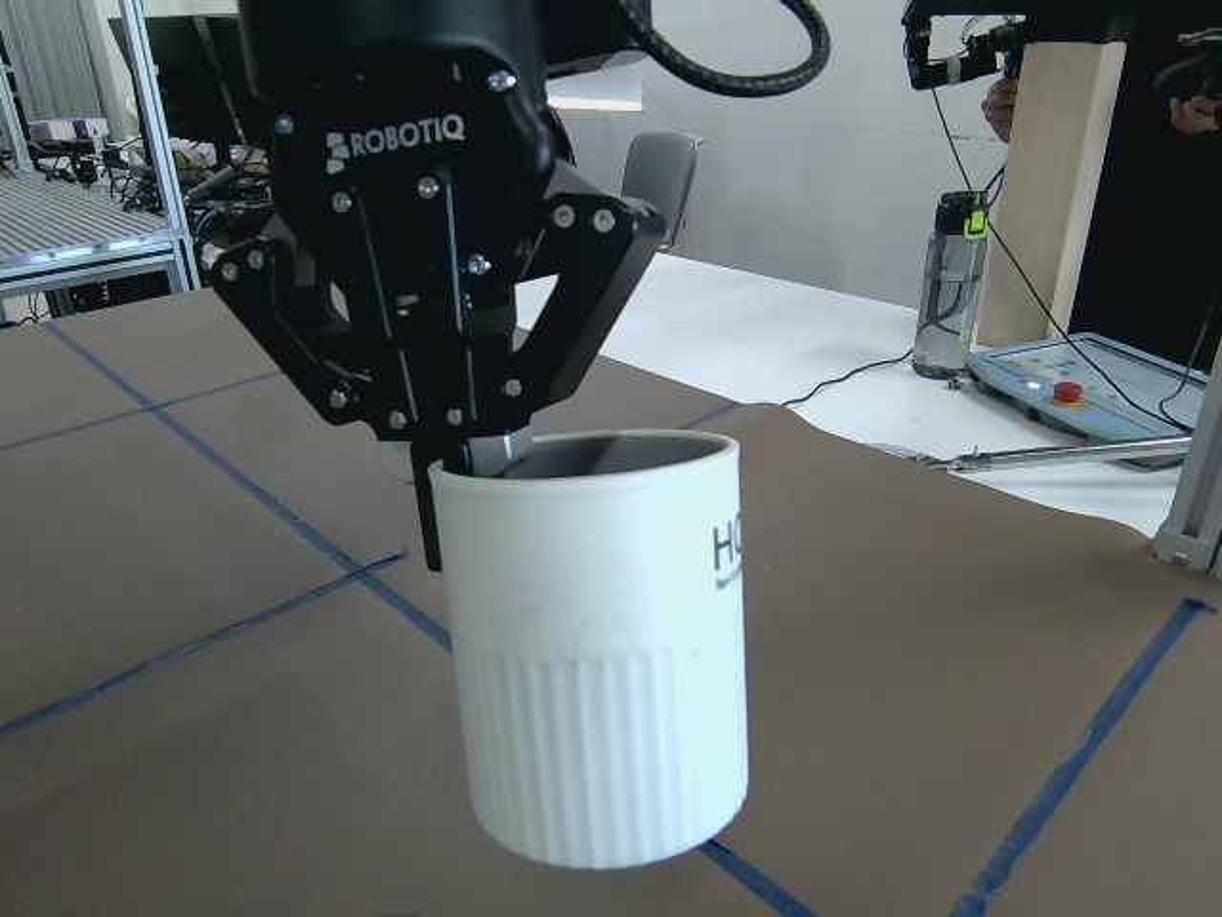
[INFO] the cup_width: 8 centimetres
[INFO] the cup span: 13 centimetres
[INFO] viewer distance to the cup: 23 centimetres
